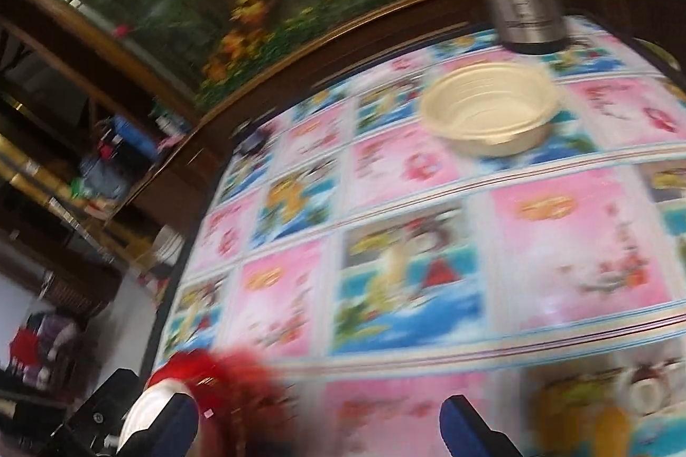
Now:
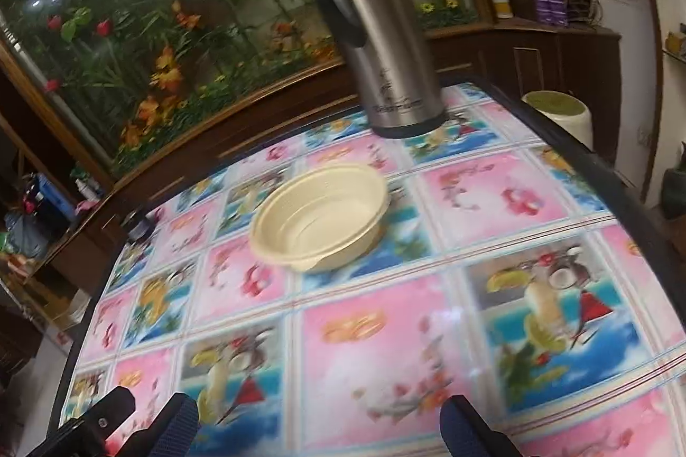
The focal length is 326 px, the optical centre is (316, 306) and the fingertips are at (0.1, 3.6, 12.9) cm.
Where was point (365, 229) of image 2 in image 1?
[543, 116]
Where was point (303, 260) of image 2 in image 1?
[491, 135]
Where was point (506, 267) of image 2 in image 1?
[664, 170]
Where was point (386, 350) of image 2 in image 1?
[582, 229]
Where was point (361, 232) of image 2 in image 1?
[540, 119]
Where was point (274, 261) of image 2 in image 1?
[458, 136]
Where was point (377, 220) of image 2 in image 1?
[550, 111]
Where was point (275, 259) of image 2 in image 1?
[459, 134]
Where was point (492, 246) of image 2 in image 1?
[650, 151]
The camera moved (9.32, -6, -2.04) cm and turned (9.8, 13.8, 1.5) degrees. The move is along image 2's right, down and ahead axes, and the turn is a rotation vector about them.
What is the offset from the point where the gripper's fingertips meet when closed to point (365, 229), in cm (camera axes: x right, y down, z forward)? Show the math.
Same point in image 1: (543, 116)
Lens distortion: too large to triangulate
Depth ≈ 26.2 cm
Right of the camera ≈ 4.0 cm
Down from the camera ≈ -6.4 cm
Offset = (right, down, depth) - fingertips = (4.0, -6.4, 26.2) - (0.1, 3.6, 12.9) = (3.9, -10.0, 13.3) cm
If I closed now, would that point be between the fingertips? no
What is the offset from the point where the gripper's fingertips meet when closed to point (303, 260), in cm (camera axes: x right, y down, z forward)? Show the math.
Same point in image 1: (491, 135)
Lens distortion: too large to triangulate
Depth ≈ 26.6 cm
Right of the camera = (x - centre x) · depth / focal length = (303 - 316) · 26.6 / 326 = -1.1 cm
Down from the camera = (y - centre y) · depth / focal length = (260 - 306) · 26.6 / 326 = -3.8 cm
Offset = (right, down, depth) - fingertips = (-1.1, -3.8, 26.6) - (0.1, 3.6, 12.9) = (-1.2, -7.4, 13.7) cm
If I closed now, would that point be between the fingertips? no
